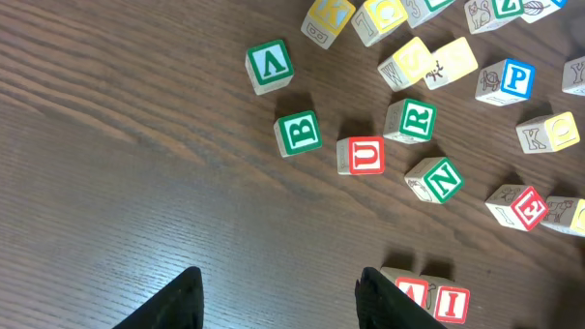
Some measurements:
The distance from the fingertips to the wooden cube @ (547, 134) is 311 mm.
The horizontal and vertical correction to target the block @ (506, 78) is 200 mm to the right and 28 mm up.
The gripper's remaining advance to be level with the block @ (506, 78) is 210 mm.
